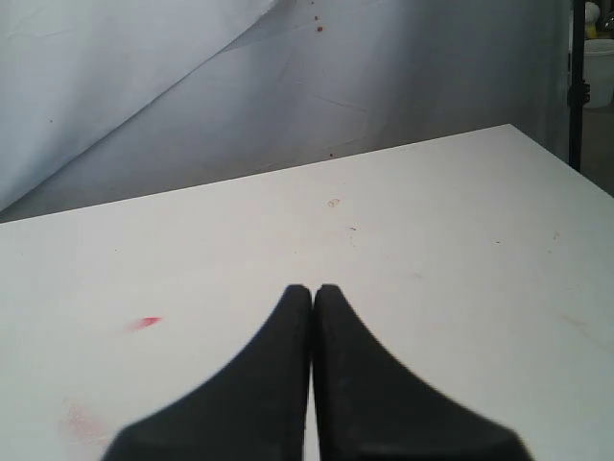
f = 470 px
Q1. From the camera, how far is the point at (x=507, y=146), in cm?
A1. 63.9 centimetres.

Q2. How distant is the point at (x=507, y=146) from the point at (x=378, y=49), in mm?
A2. 347 millimetres.

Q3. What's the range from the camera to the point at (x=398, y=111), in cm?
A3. 93.3 centimetres.

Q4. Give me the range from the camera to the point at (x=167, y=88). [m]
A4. 0.885 metres.

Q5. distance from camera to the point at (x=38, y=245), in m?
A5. 0.630 metres.

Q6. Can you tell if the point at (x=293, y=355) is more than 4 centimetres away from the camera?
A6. Yes.

